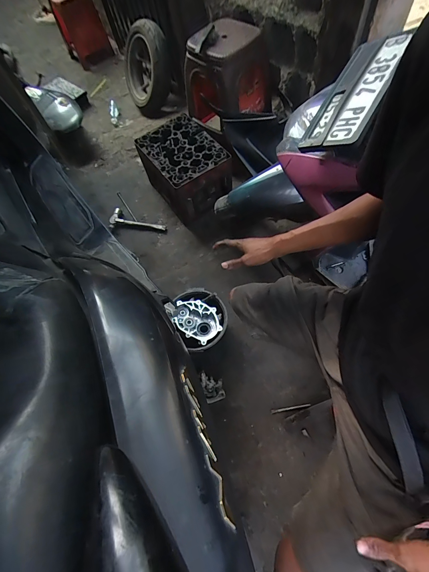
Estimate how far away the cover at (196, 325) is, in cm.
107.2
